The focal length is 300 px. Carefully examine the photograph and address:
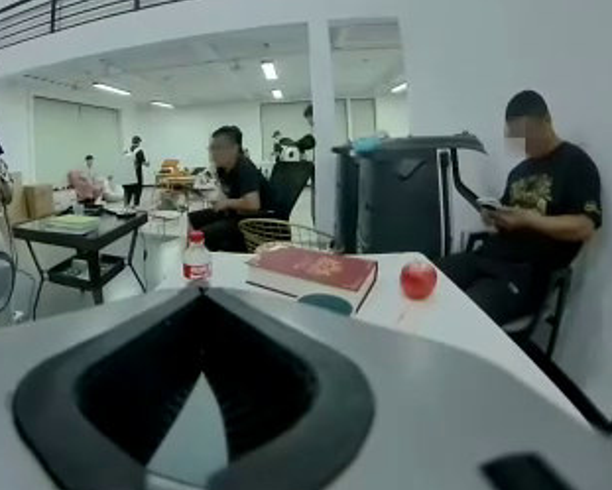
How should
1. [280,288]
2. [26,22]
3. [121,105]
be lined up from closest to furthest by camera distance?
1. [280,288]
2. [26,22]
3. [121,105]

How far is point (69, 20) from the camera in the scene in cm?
240.5

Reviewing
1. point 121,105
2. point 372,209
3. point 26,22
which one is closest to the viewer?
point 372,209

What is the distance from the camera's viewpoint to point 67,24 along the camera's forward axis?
2430 mm

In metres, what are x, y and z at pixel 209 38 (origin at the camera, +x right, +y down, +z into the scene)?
(-0.969, -2.301, 2.672)

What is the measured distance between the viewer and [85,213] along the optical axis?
4.824ft

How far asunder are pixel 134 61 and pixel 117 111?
3.588m

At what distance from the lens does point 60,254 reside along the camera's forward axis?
265.9 centimetres

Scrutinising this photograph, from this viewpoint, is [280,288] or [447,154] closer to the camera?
[280,288]

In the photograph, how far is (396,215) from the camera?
160.3cm

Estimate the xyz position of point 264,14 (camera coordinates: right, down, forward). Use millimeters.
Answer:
(-282, -2366, 2502)

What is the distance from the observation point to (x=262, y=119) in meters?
6.645

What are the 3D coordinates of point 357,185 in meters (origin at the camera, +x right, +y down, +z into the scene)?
(0.413, -0.449, 2.417)

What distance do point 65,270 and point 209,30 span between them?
2804 millimetres

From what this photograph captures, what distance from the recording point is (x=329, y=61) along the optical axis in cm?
269.6

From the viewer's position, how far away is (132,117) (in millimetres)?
6143

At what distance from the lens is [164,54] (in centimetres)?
317.9

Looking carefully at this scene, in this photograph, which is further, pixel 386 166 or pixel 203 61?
pixel 203 61

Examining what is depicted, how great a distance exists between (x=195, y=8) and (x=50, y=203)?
4760 millimetres

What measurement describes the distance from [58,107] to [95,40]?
10.761ft

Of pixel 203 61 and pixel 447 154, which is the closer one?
pixel 447 154

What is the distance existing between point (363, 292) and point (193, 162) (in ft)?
23.408

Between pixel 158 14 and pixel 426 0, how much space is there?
2857 mm
